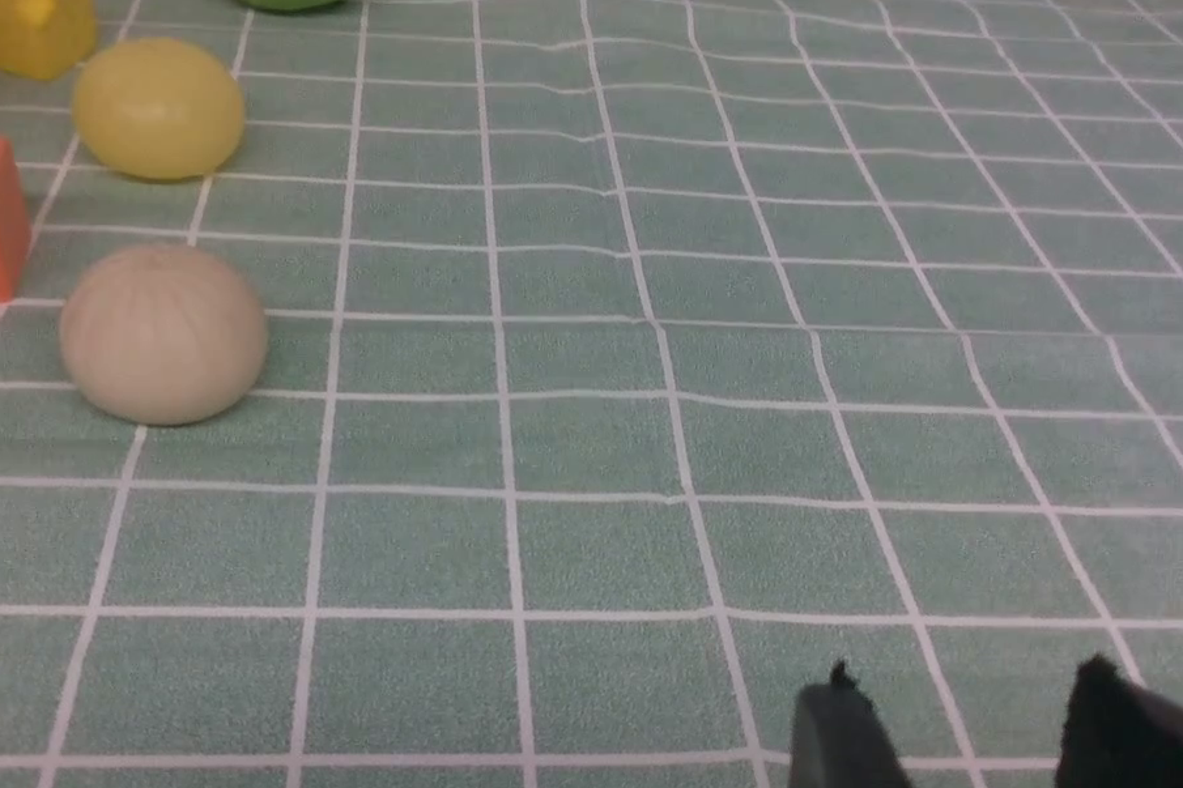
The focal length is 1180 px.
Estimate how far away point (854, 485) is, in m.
0.314
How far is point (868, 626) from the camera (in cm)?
27.7
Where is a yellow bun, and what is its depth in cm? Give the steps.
Pixel: (157, 94)
Endpoints: (72, 109), (243, 109)
Size in the image = 243 - 72 = 171 px
Actual size ≈ 5.6 cm
Distance = focal length × actual size / size in the image = 1180 × 5.6 / 171 = 38.6 cm
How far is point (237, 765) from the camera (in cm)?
24.2
